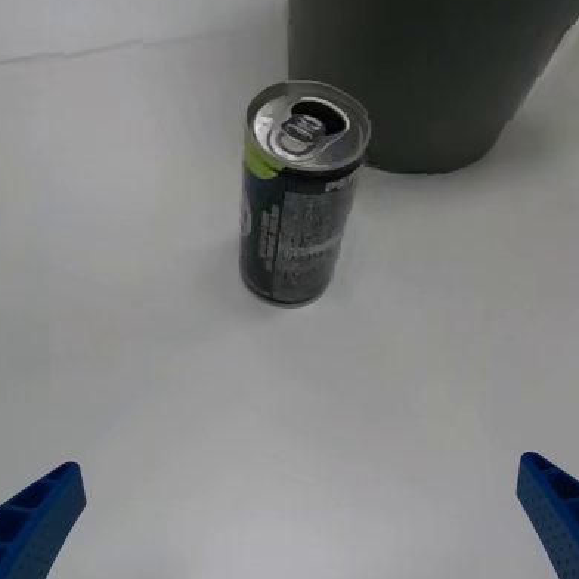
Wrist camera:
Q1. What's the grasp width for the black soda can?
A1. 1.9 inches

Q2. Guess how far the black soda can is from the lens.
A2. 9.3 inches

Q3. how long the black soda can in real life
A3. 4.3 inches

